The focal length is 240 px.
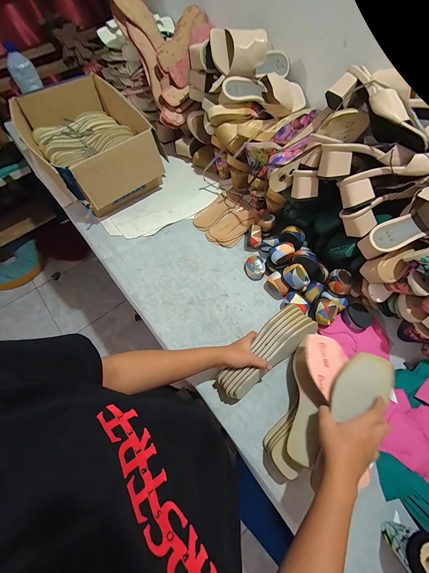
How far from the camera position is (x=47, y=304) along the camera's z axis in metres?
1.362

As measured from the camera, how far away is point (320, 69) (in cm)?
57.4

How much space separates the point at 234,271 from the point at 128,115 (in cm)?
61.2

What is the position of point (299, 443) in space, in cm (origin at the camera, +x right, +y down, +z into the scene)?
(15.0, 27.5, 41.8)

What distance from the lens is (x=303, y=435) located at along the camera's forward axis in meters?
0.425

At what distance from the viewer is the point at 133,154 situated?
2.111 feet

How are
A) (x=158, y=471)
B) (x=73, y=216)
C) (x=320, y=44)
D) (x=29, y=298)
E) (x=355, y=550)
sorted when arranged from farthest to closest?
(x=29, y=298)
(x=73, y=216)
(x=320, y=44)
(x=355, y=550)
(x=158, y=471)

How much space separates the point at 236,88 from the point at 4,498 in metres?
0.765

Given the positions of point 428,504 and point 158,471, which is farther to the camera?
point 428,504

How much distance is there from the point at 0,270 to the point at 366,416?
178.2cm

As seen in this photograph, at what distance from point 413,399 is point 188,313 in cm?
53.0

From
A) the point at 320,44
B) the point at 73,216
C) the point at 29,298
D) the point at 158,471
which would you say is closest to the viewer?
the point at 158,471

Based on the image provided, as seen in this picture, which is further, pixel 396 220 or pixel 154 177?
pixel 154 177

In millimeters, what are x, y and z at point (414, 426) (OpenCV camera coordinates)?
(410, 287, 488)

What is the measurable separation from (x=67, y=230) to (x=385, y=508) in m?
1.671

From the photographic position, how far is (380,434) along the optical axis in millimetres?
366

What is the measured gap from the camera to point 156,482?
0.611 feet

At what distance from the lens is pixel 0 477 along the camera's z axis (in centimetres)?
13.4

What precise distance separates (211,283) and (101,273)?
1.127m

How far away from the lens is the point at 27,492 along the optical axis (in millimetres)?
137

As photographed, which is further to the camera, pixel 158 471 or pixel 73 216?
pixel 73 216

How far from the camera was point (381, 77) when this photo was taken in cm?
45.2

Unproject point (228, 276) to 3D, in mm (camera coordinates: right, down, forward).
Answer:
(38, -27, 654)
